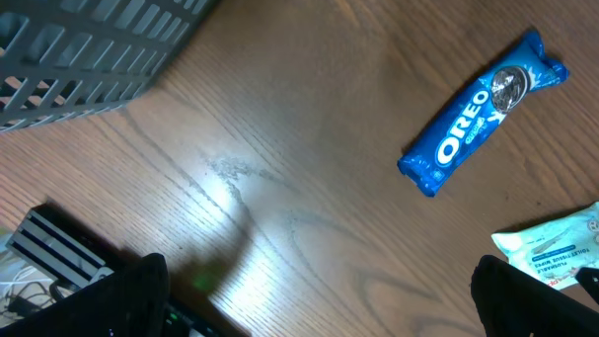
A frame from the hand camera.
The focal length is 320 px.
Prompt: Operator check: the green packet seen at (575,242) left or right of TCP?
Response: right

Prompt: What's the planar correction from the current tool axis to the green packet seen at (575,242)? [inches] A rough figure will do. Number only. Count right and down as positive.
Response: (12, 7)

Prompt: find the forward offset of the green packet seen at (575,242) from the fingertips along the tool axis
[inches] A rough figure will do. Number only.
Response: 9

